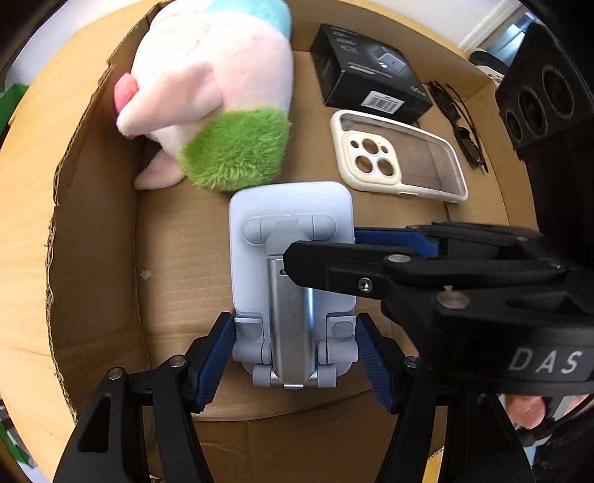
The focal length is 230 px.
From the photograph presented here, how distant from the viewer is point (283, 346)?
0.322ft

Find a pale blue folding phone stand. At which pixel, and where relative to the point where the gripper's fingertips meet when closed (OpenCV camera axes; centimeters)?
(289, 322), offset (-0.3, -0.4, -3.2)

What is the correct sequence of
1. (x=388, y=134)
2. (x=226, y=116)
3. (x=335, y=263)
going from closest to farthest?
(x=335, y=263)
(x=226, y=116)
(x=388, y=134)

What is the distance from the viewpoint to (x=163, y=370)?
0.06 metres

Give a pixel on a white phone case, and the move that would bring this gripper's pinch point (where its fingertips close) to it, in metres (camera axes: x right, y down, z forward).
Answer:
(397,156), offset (0.092, -0.123, 0.047)

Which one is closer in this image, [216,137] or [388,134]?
[216,137]

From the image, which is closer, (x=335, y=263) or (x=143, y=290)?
(x=335, y=263)

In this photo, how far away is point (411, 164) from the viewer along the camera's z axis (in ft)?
0.59

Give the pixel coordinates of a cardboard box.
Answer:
[93, 238]

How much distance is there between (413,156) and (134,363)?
0.27 m

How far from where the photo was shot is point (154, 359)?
0.390 ft

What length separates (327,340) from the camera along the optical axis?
0.350 feet

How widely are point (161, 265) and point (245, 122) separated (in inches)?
4.08

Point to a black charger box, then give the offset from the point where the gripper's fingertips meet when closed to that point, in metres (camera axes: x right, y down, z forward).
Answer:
[371,71], offset (0.066, -0.193, 0.011)

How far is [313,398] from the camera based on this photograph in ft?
0.43

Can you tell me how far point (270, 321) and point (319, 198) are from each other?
6.5 centimetres

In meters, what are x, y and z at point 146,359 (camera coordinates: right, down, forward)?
(-0.098, 0.069, 0.114)

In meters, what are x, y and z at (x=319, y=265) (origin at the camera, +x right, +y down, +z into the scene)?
(0.008, 0.004, 0.079)

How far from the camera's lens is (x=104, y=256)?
8.9 centimetres

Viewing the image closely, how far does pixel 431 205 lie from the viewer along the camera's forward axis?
0.18 metres

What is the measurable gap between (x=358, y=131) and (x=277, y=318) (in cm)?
15.3

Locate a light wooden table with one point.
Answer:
[26,208]
